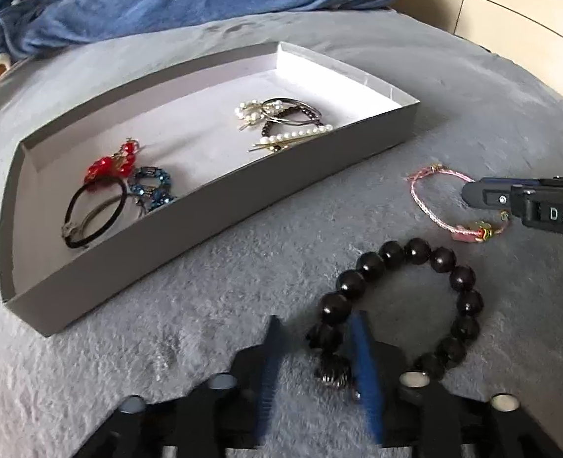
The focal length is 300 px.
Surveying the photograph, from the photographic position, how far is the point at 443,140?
0.780ft

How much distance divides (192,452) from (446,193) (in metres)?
0.207

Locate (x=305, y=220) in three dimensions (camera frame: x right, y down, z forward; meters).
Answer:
(0.013, -0.005, 0.170)

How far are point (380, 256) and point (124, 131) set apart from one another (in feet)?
0.782

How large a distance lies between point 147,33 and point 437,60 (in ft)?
2.339

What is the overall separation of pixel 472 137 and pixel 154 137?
0.291 metres

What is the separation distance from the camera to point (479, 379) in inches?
4.08

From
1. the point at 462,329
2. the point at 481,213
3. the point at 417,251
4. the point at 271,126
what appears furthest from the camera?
the point at 271,126

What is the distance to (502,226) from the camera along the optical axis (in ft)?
0.548

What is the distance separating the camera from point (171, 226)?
5.29 inches

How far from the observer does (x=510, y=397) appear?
5.2 centimetres

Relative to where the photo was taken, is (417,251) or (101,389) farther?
(417,251)

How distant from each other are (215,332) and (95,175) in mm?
144

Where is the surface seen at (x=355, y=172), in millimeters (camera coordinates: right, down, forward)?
(49, -39, 199)

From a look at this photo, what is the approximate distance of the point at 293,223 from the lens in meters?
0.168

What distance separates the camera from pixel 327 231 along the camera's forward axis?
0.164m

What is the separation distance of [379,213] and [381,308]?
0.208 feet

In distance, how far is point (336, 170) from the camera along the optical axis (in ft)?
0.634

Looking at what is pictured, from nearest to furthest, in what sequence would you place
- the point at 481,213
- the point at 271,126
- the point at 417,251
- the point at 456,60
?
the point at 417,251
the point at 481,213
the point at 271,126
the point at 456,60

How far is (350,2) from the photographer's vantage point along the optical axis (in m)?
0.755

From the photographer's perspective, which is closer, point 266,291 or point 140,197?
point 266,291

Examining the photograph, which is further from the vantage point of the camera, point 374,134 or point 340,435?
point 374,134

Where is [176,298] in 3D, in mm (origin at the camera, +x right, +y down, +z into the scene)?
(-51, 32, 138)
